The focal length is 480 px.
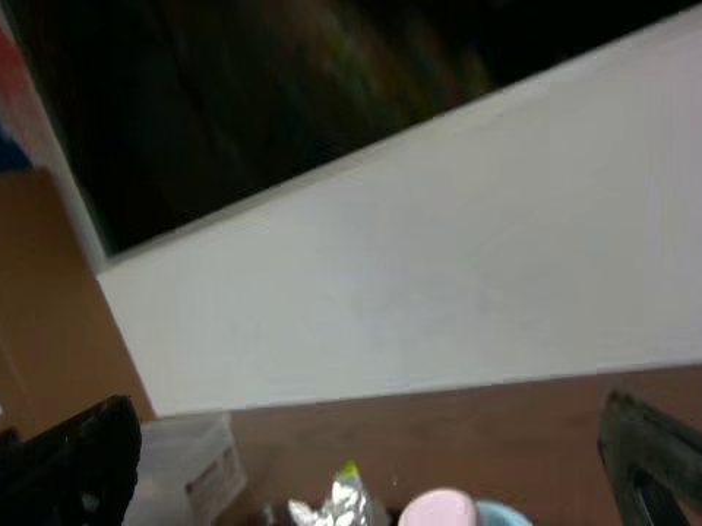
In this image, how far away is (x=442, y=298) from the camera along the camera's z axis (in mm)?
671

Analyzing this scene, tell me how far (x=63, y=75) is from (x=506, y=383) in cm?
107.3

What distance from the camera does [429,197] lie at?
64.2 cm

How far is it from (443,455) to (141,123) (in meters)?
0.82

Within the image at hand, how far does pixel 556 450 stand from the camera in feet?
1.58

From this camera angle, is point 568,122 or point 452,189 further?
point 452,189

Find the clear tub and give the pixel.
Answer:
[195, 459]

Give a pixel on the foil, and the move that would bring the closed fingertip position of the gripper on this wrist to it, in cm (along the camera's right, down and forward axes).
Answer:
(332, 504), offset (-1.8, 18.6, 33.7)

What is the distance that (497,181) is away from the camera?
0.59 meters

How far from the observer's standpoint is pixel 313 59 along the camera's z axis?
0.71m

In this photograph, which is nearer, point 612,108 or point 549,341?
point 612,108

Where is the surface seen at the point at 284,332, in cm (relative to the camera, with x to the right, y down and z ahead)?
(-11.7, 12.3, 84.2)

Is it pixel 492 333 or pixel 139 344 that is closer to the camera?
pixel 492 333

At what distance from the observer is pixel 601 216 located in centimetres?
54.1

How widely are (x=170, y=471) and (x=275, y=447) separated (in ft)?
0.64

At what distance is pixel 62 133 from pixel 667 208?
117.0 cm

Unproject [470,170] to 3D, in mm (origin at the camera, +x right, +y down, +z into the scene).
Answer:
(153, -119, 605)

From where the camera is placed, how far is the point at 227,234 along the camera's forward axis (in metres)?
0.85

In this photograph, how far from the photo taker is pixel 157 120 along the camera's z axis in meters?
0.91
